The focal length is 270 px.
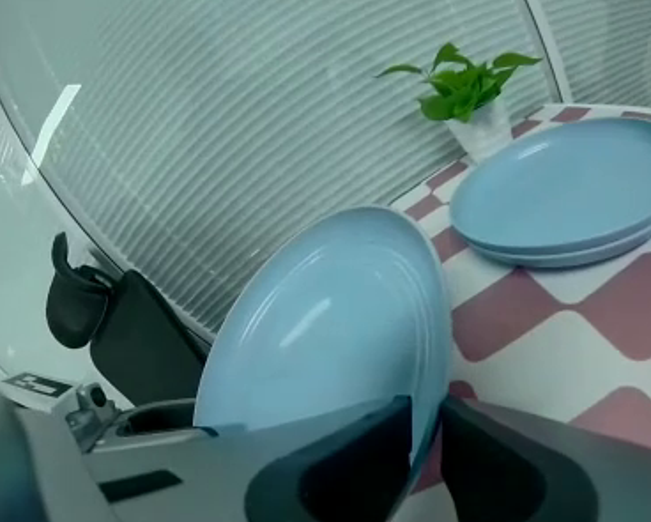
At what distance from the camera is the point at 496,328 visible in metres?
0.17

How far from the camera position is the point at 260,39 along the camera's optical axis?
17.52 inches

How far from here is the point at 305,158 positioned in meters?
0.54

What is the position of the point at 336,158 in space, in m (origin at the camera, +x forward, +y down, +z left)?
(0.541, -0.210, -0.016)

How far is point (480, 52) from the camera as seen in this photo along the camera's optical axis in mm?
410

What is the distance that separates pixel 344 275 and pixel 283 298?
77 mm

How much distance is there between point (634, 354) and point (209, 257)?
0.72 m

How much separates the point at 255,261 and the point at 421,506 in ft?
1.92

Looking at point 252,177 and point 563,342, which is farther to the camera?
point 252,177

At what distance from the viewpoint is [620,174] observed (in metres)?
0.15

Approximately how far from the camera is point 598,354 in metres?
0.10

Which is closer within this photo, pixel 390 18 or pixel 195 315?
pixel 390 18

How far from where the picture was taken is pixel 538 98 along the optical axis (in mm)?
419

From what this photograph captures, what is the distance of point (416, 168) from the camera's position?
21.21 inches

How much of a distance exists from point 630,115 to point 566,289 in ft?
1.14

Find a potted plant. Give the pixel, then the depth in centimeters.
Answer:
(466,96), 32.4 centimeters

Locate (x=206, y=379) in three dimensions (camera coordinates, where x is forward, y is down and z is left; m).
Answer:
(0.248, 0.107, 0.117)

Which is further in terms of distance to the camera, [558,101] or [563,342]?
[558,101]
